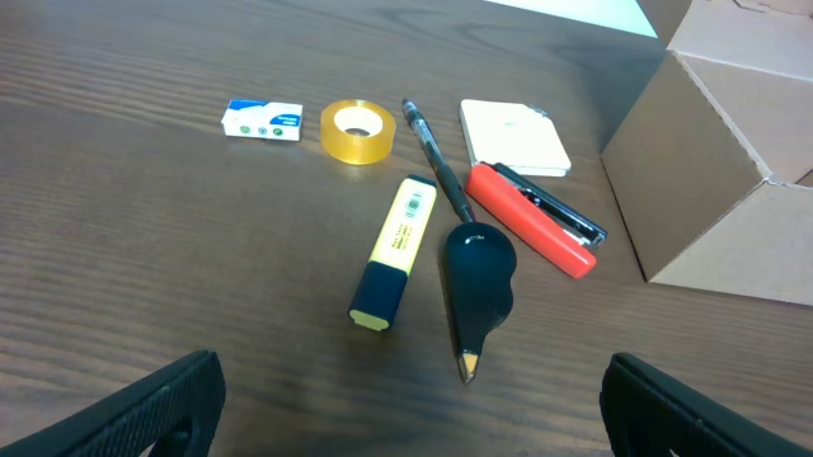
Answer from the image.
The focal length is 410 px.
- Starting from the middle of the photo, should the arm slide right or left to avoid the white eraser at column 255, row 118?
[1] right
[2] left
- 1
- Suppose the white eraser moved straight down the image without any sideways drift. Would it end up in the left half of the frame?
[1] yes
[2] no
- 1
